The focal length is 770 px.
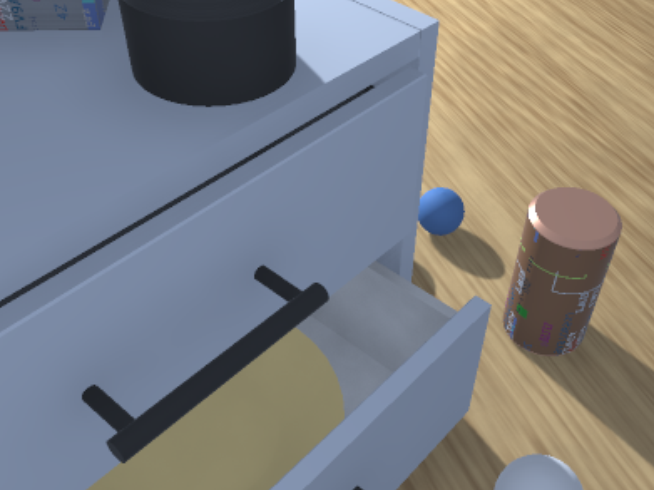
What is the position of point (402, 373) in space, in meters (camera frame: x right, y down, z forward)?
(0.041, 0.071, 0.418)

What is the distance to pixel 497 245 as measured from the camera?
26.83 inches

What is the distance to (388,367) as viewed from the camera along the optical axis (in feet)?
1.82

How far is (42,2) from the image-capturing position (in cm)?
38.0

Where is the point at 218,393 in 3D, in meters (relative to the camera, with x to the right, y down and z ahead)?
(-0.075, 0.103, 0.538)

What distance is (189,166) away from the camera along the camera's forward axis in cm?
31.8

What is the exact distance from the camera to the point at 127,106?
13.49 inches

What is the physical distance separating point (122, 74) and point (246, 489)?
26.5 cm

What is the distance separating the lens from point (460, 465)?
0.52 m

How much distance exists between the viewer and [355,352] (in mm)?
569

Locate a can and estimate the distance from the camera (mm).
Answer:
[559,270], 522 mm

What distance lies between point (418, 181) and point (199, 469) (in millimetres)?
229

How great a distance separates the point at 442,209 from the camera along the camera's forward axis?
661 millimetres
